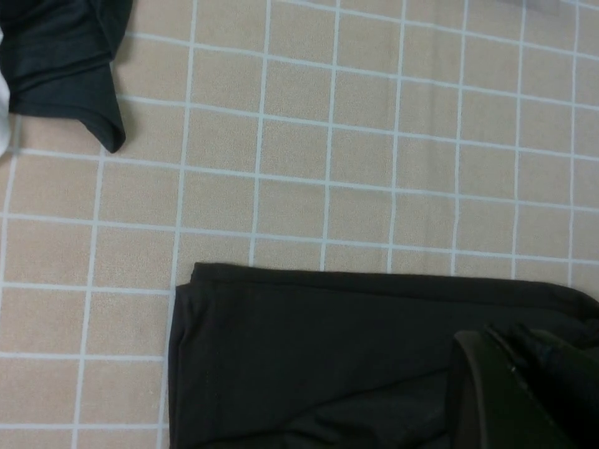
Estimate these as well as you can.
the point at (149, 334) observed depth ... 13.3 inches.
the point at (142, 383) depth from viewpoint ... 13.2 inches.
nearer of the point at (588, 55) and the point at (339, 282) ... The point at (339, 282).
